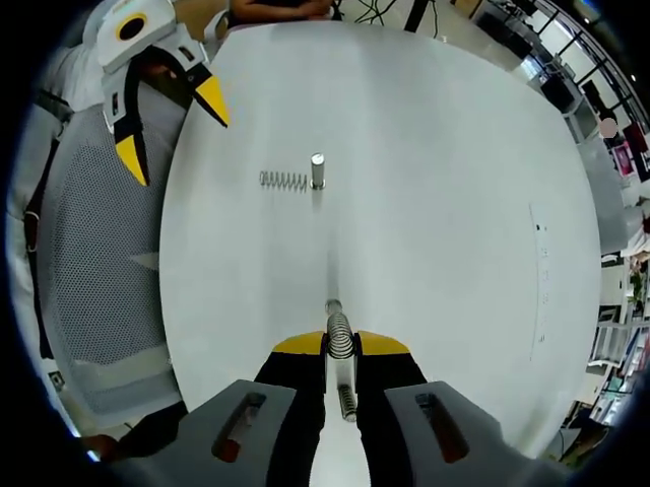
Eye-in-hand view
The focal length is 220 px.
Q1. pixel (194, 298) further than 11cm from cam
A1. Yes.

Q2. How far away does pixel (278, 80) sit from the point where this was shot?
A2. Maybe 25.2cm.

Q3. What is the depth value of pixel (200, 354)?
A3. Close to 19.2cm.

